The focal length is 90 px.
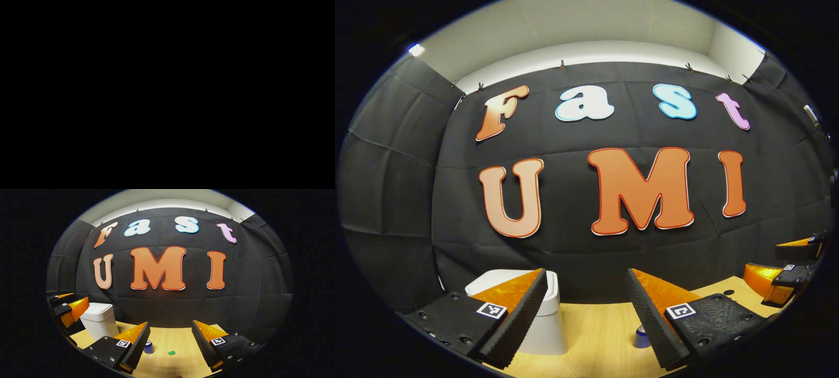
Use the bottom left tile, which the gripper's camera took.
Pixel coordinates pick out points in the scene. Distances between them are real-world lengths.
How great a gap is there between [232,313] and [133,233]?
3.837ft

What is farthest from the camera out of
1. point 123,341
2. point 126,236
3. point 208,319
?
point 208,319

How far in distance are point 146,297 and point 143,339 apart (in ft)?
1.630

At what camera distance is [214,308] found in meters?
0.585

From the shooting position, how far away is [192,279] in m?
0.549

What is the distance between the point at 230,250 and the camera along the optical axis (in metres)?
0.503

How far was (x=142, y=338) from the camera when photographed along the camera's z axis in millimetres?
91

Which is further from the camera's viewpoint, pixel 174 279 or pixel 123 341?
pixel 174 279

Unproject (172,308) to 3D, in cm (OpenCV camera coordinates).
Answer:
(3.4, 18.3, 59.2)

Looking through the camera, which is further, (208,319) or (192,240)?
(208,319)

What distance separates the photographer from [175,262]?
528 mm

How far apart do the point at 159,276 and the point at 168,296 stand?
0.165m

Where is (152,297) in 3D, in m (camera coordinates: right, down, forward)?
(-0.109, 0.091, 0.578)

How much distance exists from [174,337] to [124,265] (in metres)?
0.704

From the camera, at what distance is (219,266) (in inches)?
20.68

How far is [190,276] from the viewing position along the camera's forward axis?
54.7cm

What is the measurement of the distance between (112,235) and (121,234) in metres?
0.120

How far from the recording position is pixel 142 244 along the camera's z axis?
518 millimetres

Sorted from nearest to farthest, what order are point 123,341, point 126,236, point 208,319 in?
point 123,341, point 126,236, point 208,319

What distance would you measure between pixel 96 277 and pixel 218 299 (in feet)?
3.539

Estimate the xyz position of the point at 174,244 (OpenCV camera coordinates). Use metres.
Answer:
(0.043, -0.324, 0.517)

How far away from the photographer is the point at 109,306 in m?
0.409
